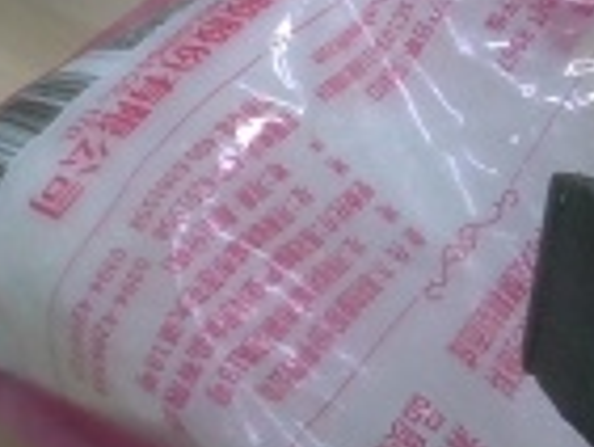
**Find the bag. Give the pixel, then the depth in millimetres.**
x=385, y=221, 143 mm

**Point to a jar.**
no jar in this image

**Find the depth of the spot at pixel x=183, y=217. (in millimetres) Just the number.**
138

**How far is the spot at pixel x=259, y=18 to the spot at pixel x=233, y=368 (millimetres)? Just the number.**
67

